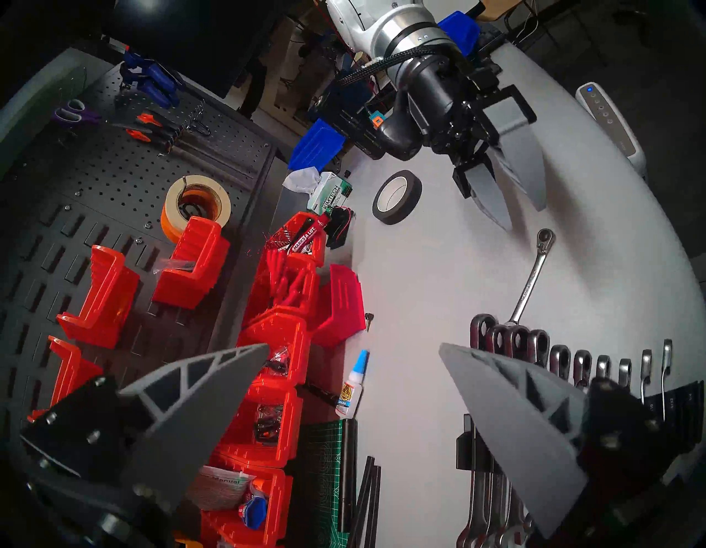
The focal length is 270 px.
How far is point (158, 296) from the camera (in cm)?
41.7
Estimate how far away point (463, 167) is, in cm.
28.0
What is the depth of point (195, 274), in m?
0.359
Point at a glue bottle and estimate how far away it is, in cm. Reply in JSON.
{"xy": [351, 390], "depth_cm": 40.6}
